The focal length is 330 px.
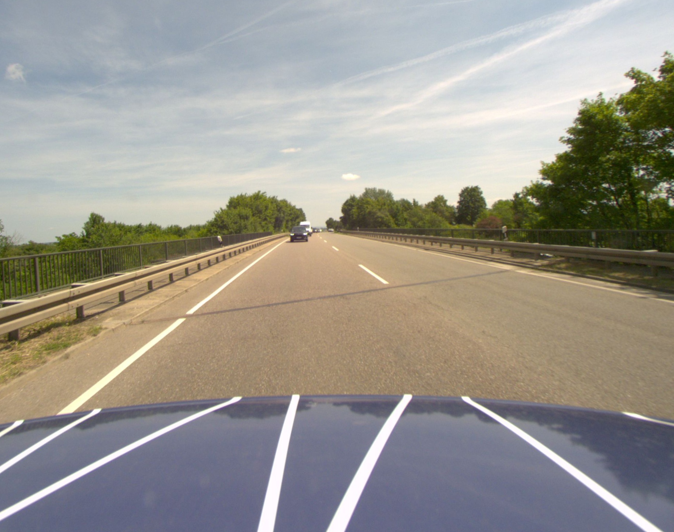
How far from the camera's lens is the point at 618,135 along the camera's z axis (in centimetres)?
1334

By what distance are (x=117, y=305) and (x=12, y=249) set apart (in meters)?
39.2

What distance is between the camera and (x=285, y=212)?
69.9m

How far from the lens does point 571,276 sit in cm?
1058

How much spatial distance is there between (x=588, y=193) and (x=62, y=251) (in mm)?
51707

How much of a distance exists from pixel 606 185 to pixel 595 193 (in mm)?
559

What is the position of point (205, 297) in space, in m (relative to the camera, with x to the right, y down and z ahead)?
(-3.33, 0.77, 8.01)

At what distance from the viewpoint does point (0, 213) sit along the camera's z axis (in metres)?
31.3

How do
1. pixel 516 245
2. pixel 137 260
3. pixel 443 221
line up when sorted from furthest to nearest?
pixel 443 221 > pixel 516 245 > pixel 137 260

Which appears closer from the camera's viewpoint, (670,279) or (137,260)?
(670,279)

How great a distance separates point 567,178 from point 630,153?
10.3 ft

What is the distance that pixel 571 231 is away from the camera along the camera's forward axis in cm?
1520

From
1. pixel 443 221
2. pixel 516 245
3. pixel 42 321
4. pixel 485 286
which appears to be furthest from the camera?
pixel 443 221

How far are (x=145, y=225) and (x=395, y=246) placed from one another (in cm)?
5211

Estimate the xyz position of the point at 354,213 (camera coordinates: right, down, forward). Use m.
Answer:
(3.25, -11.60, 71.98)

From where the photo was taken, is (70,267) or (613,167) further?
(613,167)

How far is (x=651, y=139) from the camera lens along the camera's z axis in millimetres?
12201

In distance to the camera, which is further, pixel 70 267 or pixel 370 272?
pixel 370 272

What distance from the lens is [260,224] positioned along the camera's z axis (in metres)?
52.0

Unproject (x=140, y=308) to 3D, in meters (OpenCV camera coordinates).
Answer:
(-4.18, 0.90, 6.63)

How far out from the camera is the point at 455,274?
12.3m

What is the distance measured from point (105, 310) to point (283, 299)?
371cm

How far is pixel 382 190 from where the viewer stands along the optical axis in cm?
7705
